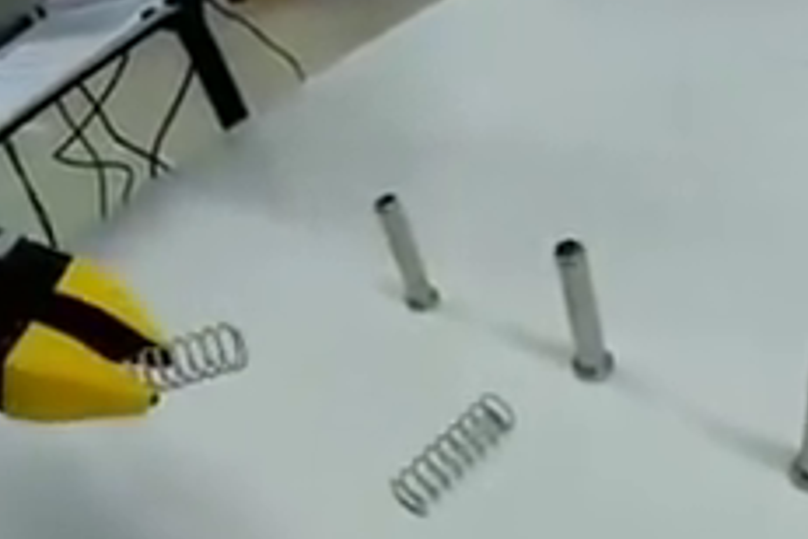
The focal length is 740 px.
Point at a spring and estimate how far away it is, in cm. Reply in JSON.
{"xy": [491, 414], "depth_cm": 28.3}
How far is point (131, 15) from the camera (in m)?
0.54
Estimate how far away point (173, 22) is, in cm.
54.1
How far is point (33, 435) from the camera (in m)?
0.39
